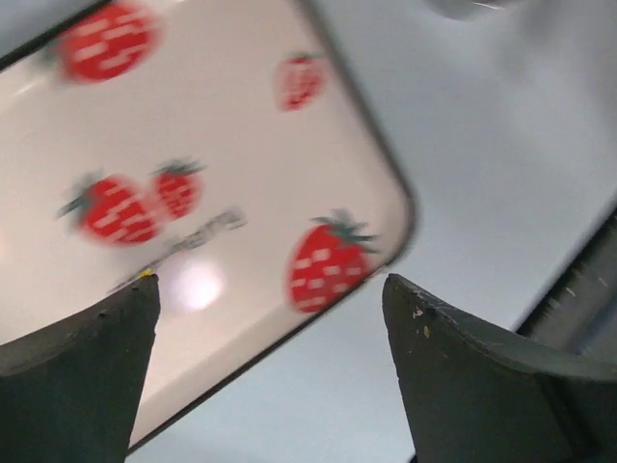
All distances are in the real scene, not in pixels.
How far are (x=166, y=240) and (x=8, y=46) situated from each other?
0.525 ft

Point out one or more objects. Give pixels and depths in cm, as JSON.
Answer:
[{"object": "tray", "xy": [36, 154], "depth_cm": 26.1}]

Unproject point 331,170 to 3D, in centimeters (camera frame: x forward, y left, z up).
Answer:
(32.8, -1.7, 4.8)

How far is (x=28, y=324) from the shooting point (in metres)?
0.277

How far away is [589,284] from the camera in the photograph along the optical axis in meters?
0.426

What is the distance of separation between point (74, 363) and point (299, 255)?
0.830 feet

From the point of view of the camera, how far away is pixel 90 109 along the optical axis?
0.268m

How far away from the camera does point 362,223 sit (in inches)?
13.53

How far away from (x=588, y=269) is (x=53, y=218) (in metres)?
0.474

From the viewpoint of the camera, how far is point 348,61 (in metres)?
0.318

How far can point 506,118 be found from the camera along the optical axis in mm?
369

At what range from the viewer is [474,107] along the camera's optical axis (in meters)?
0.358

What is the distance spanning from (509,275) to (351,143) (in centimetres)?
19.9

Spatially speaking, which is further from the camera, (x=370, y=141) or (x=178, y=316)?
(x=370, y=141)

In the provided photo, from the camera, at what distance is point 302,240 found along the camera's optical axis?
33.0cm

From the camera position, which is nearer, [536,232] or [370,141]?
[370,141]

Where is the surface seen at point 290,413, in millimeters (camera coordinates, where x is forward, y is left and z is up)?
(353, 16, -155)

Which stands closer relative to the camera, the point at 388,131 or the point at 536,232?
the point at 388,131
